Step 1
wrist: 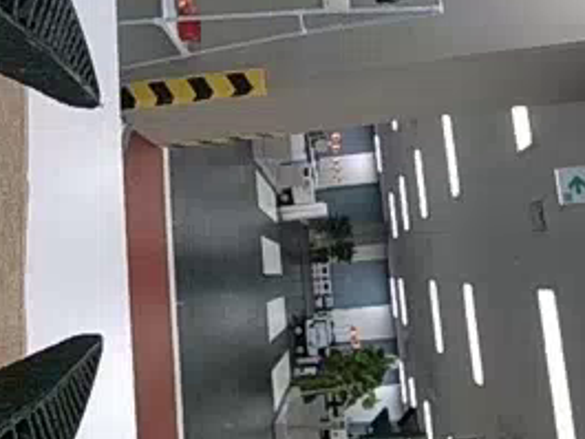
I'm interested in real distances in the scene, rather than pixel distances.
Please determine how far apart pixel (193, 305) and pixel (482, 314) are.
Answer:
Taking depth into account, pixel (193, 305) and pixel (482, 314) are 3.76 m apart.
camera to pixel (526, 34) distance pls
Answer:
Judging by eye, pixel (526, 34) is 2.07 m from the camera.
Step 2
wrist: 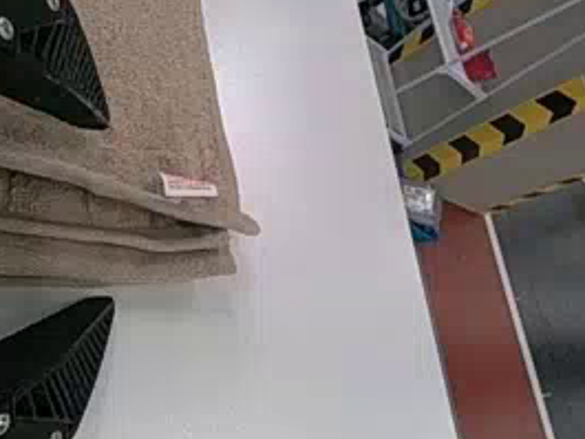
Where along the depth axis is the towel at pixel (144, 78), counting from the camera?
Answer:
The towel at pixel (144, 78) sits 0.23 m from the camera.
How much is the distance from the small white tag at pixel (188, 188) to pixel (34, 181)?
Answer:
Going straight from the small white tag at pixel (188, 188) to pixel (34, 181) covers 0.07 m.
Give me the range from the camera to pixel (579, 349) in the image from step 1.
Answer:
The scene depth at pixel (579, 349) in the image from step 1 is 3.40 m.
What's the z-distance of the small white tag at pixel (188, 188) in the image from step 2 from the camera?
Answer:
Along the camera's viewing axis, the small white tag at pixel (188, 188) in the image from step 2 is 0.22 m out.
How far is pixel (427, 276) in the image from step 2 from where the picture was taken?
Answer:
The range from the camera to pixel (427, 276) in the image from step 2 is 2.12 m.
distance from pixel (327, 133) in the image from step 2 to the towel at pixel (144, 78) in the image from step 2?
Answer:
The distance of pixel (327, 133) in the image from step 2 from the towel at pixel (144, 78) in the image from step 2 is about 0.15 m.
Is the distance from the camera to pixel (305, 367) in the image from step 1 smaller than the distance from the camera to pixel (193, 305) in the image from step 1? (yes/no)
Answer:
No.
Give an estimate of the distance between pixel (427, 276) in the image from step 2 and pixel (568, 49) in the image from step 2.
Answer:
The real-world distance between pixel (427, 276) in the image from step 2 and pixel (568, 49) in the image from step 2 is approximately 1.04 m.
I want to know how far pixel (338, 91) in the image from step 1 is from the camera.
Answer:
In camera coordinates, pixel (338, 91) in the image from step 1 has a depth of 2.36 m.
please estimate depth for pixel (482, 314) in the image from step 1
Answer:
The distance between the lens and pixel (482, 314) in the image from step 1 is 5.79 m.
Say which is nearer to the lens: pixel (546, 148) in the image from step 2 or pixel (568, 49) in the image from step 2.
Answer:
Out of pixel (546, 148) in the image from step 2 and pixel (568, 49) in the image from step 2, closest to the camera is pixel (568, 49) in the image from step 2.
